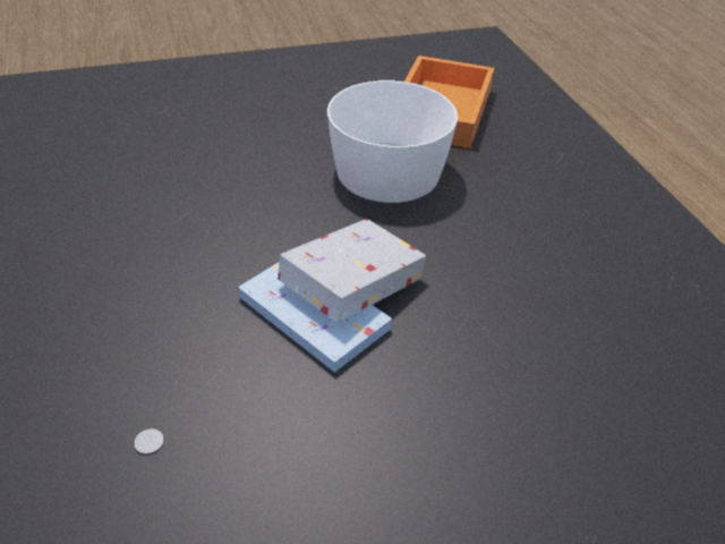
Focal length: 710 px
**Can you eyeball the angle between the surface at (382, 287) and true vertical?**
about 0°

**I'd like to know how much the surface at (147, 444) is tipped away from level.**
about 0°

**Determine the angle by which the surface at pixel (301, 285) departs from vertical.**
about 11°

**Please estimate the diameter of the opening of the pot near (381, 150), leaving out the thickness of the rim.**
about 147 millimetres

